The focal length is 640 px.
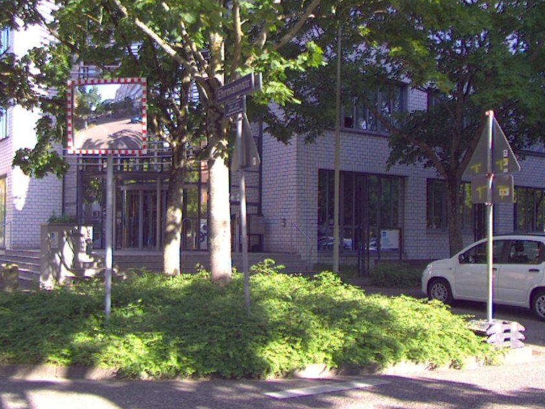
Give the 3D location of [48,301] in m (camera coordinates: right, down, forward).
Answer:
(-2.85, 1.18, 7.89)

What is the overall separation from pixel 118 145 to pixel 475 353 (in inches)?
202

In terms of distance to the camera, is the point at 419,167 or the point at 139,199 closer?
the point at 139,199

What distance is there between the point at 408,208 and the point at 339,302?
61.5 ft

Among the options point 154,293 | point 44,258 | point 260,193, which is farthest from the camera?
point 260,193

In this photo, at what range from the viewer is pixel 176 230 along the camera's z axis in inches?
534

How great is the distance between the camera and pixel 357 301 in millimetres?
8752

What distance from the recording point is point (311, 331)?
7.65 metres

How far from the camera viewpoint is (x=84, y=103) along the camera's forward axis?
826cm

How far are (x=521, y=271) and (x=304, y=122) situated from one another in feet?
32.8

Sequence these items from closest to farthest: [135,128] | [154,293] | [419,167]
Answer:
[135,128], [154,293], [419,167]

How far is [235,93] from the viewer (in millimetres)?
7960

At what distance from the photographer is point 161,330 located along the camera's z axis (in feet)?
24.2

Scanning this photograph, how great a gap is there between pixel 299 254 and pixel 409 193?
21.0ft

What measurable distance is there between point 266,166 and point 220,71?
14.1 meters

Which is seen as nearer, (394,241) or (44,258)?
(44,258)

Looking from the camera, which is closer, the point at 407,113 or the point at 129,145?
the point at 129,145

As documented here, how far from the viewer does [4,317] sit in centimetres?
755

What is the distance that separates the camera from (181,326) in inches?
293

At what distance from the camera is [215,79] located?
32.5 ft

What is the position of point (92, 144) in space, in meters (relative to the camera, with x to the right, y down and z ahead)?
(-2.34, -0.75, 8.18)

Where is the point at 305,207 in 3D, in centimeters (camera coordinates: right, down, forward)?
(111, 9, 2301)

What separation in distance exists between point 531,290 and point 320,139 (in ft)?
39.4
